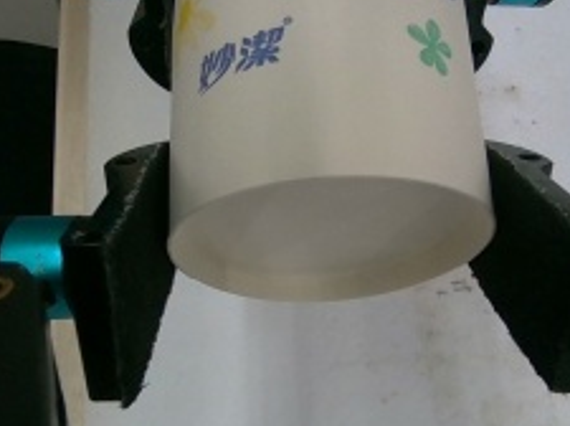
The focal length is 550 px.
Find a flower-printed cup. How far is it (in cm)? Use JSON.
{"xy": [333, 191], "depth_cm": 7.4}
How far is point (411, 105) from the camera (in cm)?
7.5
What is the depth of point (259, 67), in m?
0.08
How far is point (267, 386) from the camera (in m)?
0.23
